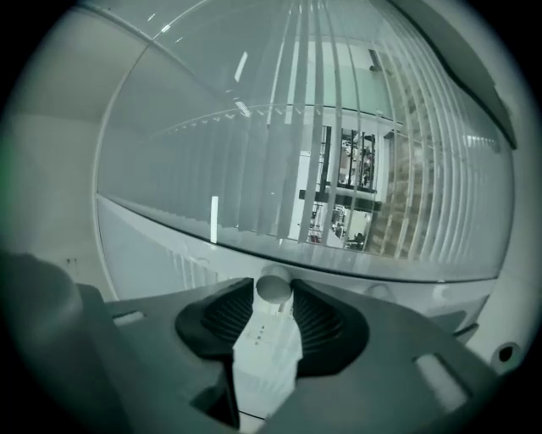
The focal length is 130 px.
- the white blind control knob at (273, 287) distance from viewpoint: 10 centimetres
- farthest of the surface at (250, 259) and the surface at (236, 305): the surface at (250, 259)
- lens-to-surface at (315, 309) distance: 7 centimetres
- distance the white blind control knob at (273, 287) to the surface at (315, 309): 5 centimetres
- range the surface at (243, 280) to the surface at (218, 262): 6 centimetres
